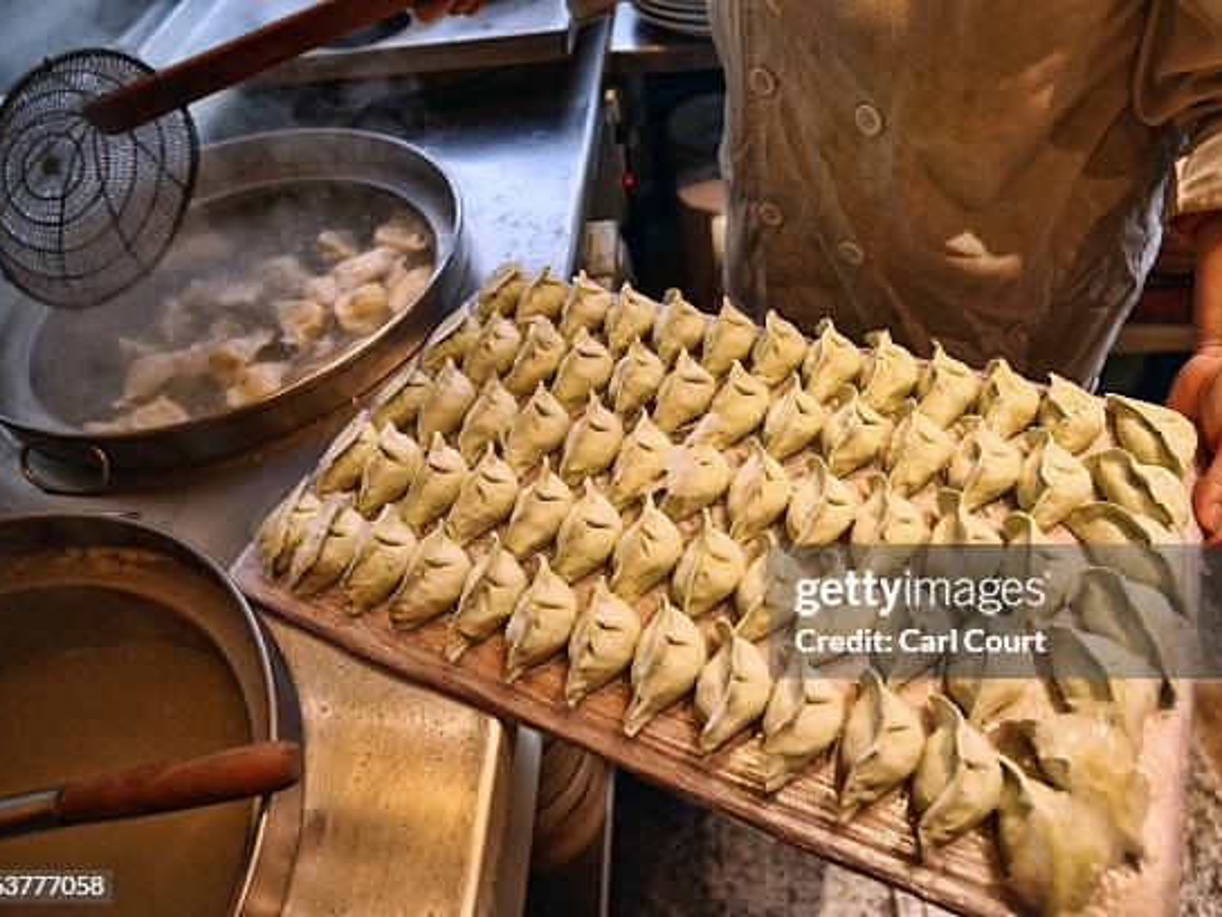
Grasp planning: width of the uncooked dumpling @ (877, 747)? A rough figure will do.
4 centimeters
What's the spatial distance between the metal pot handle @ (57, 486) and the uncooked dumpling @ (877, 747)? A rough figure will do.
62 centimeters
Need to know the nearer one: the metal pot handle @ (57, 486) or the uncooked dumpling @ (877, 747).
the uncooked dumpling
